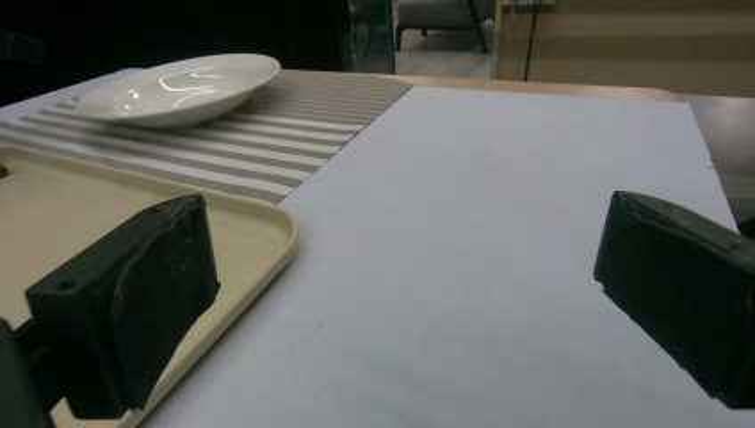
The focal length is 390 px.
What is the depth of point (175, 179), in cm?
31.5
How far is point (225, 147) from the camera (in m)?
0.358
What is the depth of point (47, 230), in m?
0.265
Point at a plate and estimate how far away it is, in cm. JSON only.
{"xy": [178, 93], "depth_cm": 47.7}
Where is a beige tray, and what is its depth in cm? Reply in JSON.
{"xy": [70, 198], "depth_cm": 29.7}
